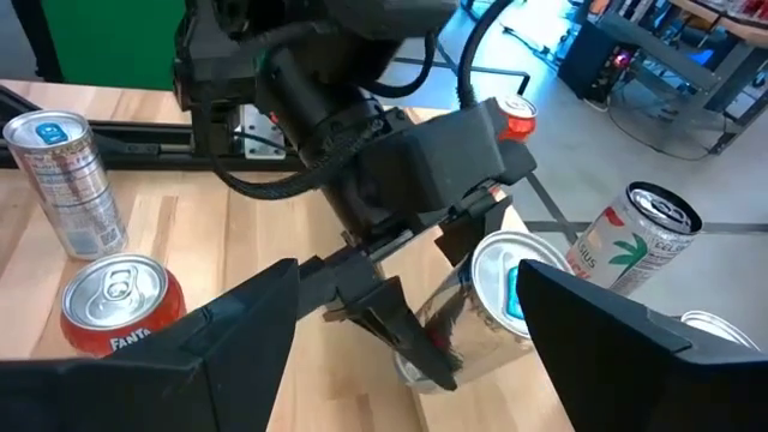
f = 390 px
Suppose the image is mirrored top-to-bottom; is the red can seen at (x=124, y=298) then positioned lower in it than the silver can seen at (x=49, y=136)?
no
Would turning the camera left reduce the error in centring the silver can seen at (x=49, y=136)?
yes
